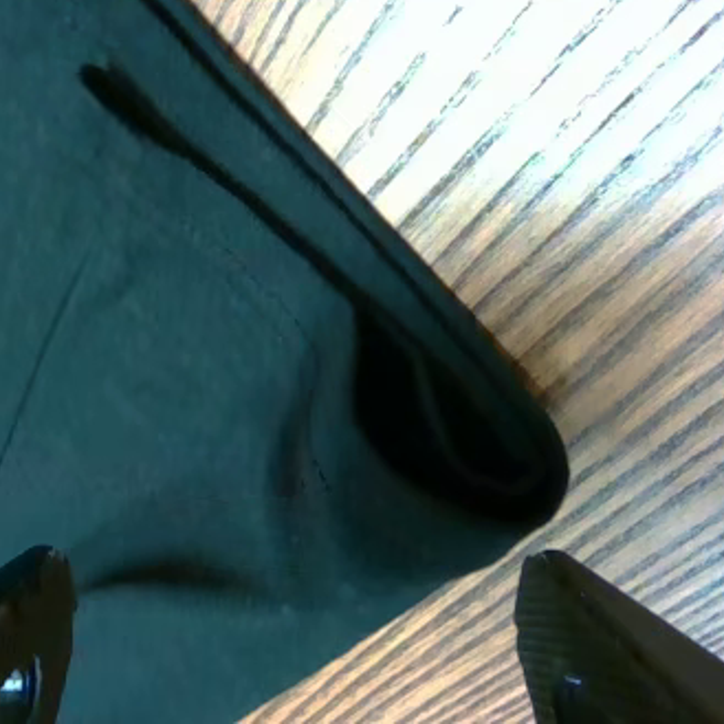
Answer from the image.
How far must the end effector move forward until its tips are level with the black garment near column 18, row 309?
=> 4 in
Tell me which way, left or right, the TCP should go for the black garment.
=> Left
